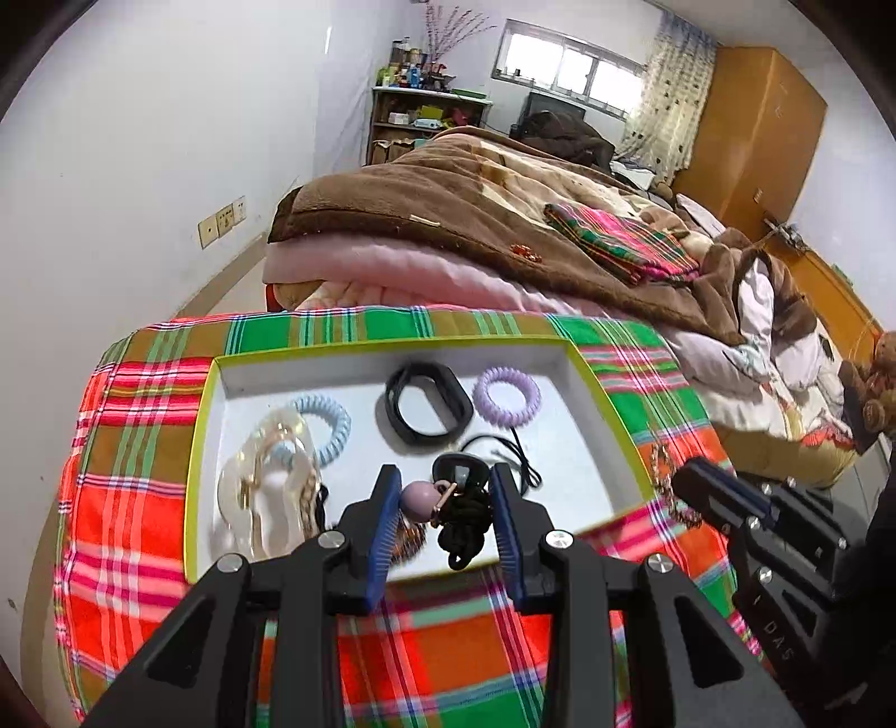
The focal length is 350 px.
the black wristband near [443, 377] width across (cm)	5.5
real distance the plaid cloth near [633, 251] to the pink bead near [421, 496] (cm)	65.4
